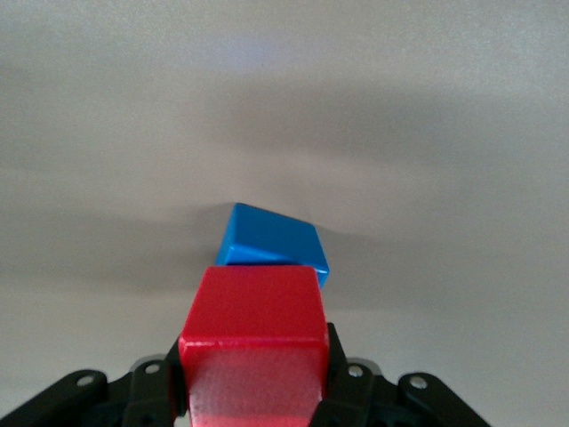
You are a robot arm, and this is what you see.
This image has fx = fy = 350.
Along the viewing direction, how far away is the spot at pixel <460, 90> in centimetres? Looks like 17.7 centimetres.
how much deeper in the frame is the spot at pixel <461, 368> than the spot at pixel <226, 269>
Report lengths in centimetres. The spot at pixel <461, 368> is 11.1 centimetres farther back.
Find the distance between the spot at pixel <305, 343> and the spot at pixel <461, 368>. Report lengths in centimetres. I get 21.2 centimetres.
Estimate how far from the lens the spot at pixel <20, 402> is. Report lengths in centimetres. 24.6 centimetres, roughly.
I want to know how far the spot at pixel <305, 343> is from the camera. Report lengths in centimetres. Roughly 11.4 centimetres.
